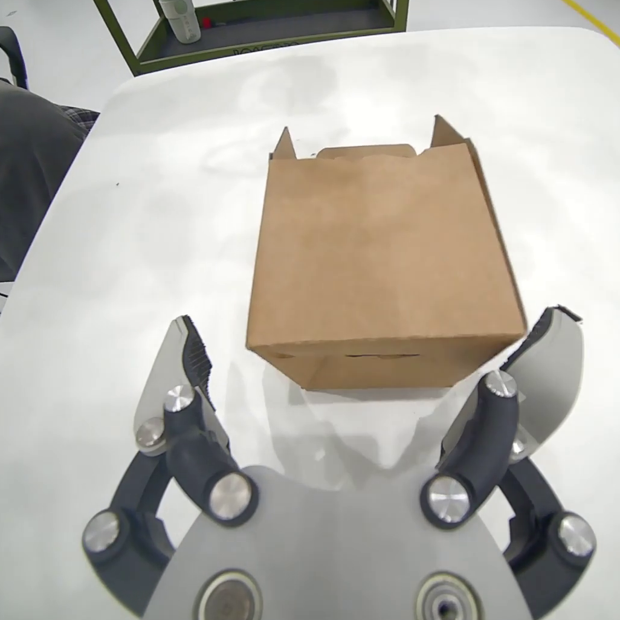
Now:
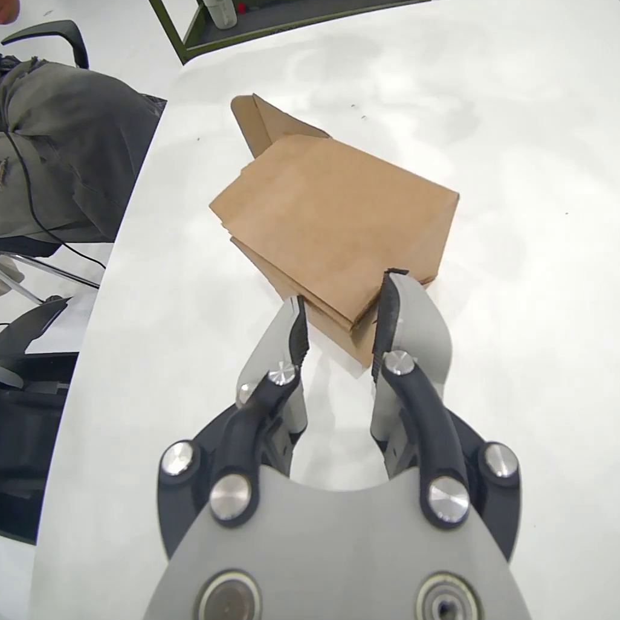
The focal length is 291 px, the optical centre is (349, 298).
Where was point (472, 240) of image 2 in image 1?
hidden
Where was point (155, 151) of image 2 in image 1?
[62, 195]
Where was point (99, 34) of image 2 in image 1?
[63, 41]
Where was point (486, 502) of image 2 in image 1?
on the gripper
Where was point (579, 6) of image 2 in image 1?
[576, 42]
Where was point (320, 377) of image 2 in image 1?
hidden
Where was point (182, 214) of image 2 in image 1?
[81, 288]
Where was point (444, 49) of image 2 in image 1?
[428, 84]
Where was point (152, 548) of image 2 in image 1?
out of view
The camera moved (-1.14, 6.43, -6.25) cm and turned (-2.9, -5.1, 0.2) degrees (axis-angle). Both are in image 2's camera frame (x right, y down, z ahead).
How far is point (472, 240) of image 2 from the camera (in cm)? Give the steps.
Match in image 1: hidden, so can't triangulate
Depth by eye ≈ 21.0 cm
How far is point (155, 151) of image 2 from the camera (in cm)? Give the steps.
Match in image 1: (62, 195)
Lens distortion: too large to triangulate
Depth by eye ≈ 32.7 cm
